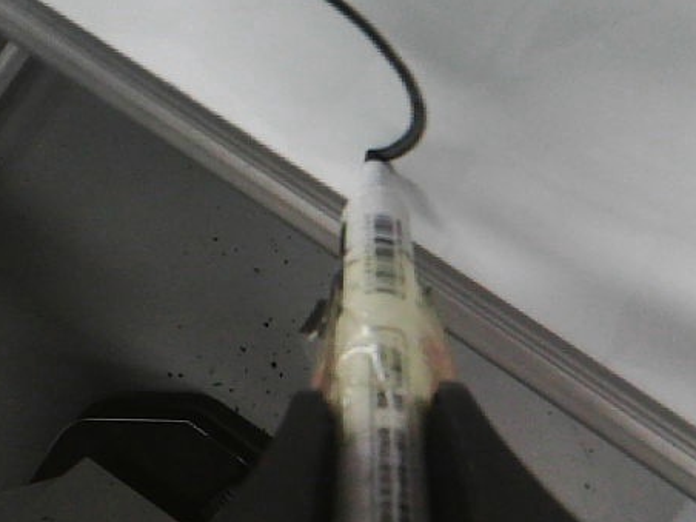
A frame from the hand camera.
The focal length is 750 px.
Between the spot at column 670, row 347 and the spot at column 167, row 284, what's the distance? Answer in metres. 1.014 metres
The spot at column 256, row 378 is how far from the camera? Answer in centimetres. 108.0 centimetres
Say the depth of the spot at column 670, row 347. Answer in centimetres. 16.2 centimetres
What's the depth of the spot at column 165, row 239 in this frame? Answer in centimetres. 112.4 centimetres
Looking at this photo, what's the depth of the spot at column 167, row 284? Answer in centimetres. 111.9 centimetres
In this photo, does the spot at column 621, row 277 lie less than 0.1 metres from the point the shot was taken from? no
